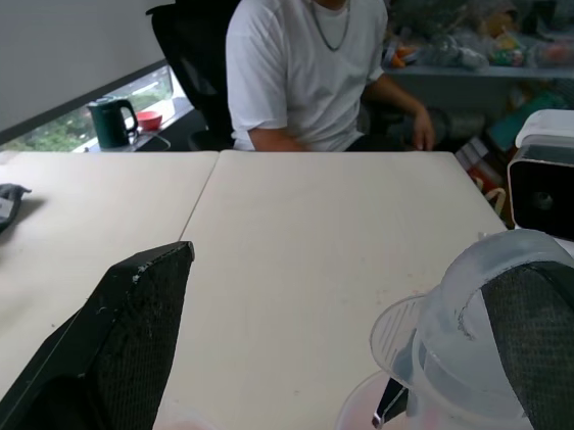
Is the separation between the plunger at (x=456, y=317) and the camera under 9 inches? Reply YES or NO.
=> YES
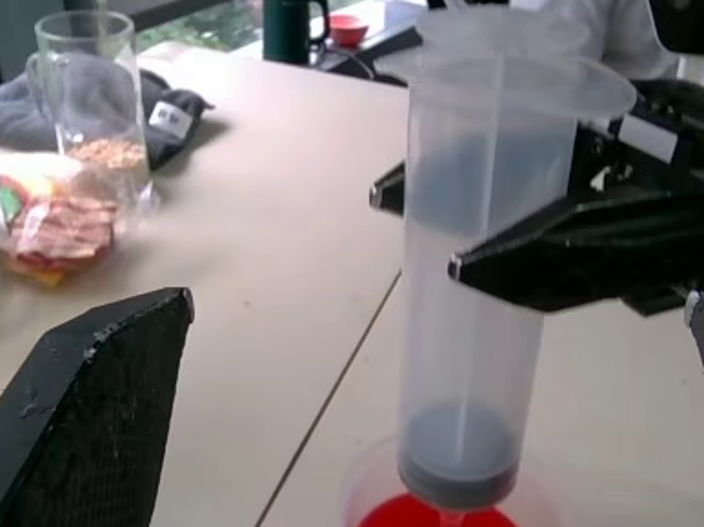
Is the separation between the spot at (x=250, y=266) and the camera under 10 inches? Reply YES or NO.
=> NO
